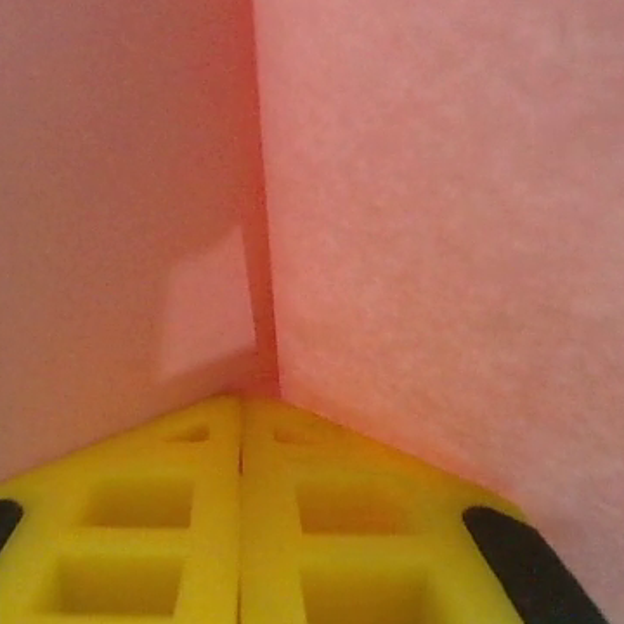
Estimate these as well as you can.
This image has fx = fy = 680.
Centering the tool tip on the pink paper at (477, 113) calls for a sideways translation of 0.8in to the right.
